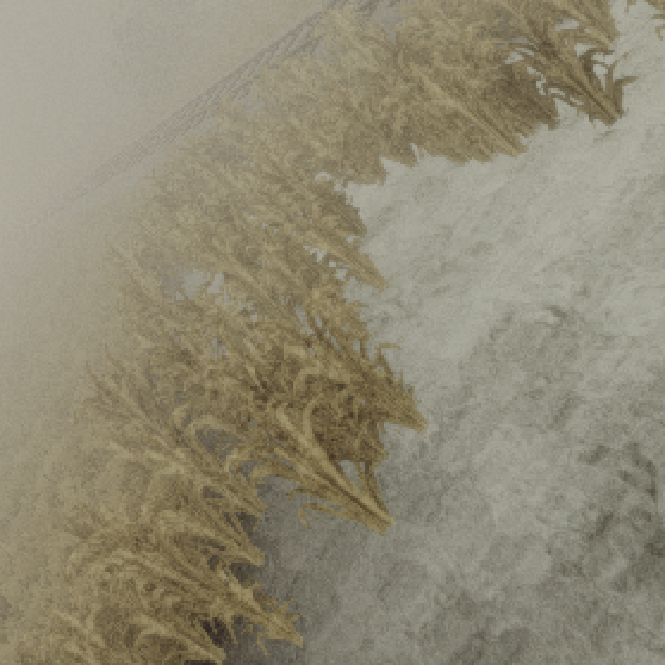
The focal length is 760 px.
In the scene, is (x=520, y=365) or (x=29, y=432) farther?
(x=29, y=432)

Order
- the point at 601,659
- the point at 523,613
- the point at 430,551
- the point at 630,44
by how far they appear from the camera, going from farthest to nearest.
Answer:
the point at 630,44, the point at 430,551, the point at 523,613, the point at 601,659

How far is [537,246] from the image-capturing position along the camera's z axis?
29.0 feet

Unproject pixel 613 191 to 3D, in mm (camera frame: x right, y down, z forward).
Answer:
(2848, -1539, 8457)

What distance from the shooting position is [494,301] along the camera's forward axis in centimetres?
884

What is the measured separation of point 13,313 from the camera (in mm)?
31544

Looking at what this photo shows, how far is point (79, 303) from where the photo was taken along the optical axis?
885 inches

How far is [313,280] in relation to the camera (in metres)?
10.5

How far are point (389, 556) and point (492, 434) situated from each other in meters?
1.47

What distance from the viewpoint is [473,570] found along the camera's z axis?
707 centimetres

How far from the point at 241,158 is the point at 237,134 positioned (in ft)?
3.84

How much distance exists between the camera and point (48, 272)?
105 ft

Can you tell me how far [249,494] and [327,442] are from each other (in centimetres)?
242

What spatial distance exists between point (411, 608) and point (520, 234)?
13.7ft

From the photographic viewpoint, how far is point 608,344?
7364 millimetres

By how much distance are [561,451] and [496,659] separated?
65.7 inches

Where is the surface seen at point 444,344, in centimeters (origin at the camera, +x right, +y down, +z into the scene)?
(117, 5, 903)

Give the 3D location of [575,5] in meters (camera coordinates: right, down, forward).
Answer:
(2.94, -4.03, 9.41)

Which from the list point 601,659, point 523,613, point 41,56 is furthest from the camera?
point 41,56

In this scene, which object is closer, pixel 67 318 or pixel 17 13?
pixel 67 318

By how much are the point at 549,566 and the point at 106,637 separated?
16.7 ft

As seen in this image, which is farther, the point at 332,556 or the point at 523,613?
the point at 332,556
